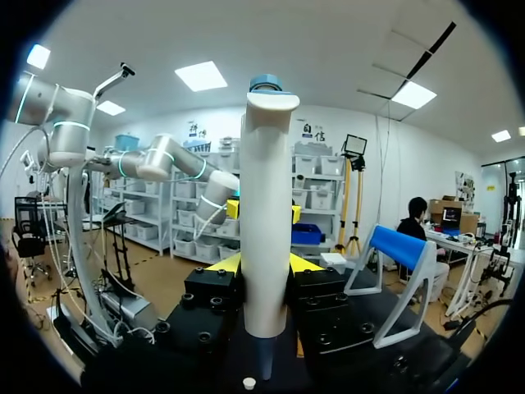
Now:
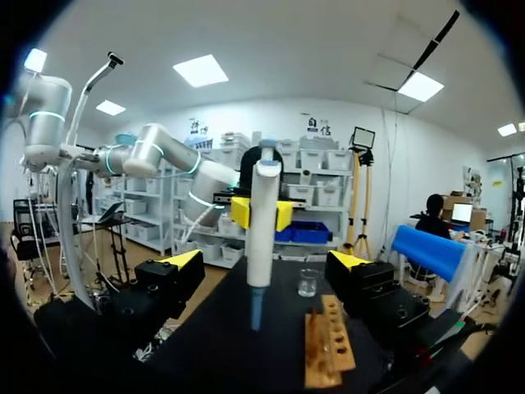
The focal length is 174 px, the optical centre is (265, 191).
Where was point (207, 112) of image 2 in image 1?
[205, 116]
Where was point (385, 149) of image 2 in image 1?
[377, 155]
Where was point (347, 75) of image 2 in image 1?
[342, 84]
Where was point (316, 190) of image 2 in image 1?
[309, 194]
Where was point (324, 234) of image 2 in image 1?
[317, 236]
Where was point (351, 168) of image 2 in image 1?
[343, 173]
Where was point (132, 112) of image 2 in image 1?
[133, 114]
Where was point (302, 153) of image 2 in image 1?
[296, 158]
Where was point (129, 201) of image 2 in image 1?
[128, 201]
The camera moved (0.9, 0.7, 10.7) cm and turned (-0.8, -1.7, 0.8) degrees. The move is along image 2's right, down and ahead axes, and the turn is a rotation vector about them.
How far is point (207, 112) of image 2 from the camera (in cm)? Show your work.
Same point in image 1: (205, 116)
Lens distortion: too large to triangulate
Estimated depth ≈ 272.7 cm
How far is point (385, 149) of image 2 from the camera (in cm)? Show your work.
Same point in image 1: (377, 155)
Lens distortion: too large to triangulate
Estimated depth ≈ 223.0 cm
